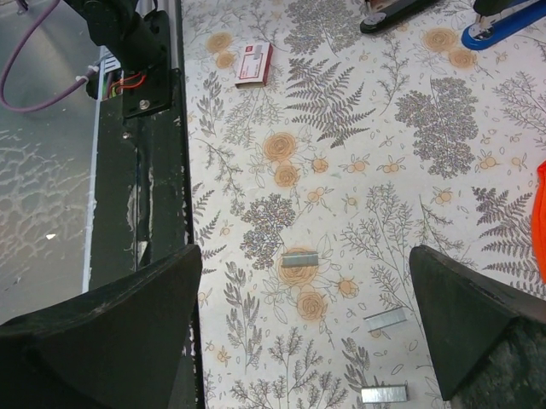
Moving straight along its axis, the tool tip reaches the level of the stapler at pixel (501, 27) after 35.6 cm.
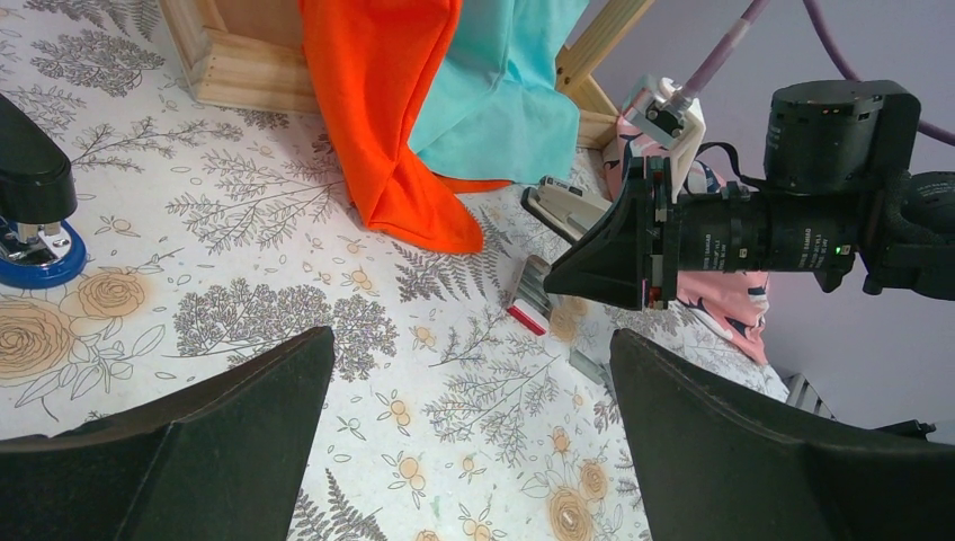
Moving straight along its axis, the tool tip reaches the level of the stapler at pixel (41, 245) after 7.2 cm.
